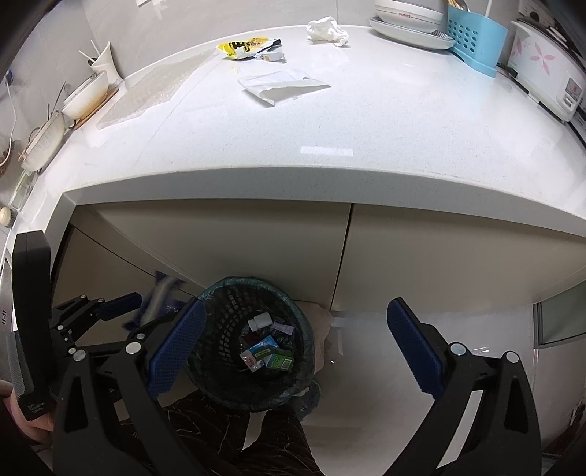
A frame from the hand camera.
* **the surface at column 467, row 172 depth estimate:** 12.8 centimetres
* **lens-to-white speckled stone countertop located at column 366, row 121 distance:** 15.7 centimetres
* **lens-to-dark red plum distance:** no dark red plum visible
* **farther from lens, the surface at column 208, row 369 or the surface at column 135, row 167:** the surface at column 208, row 369
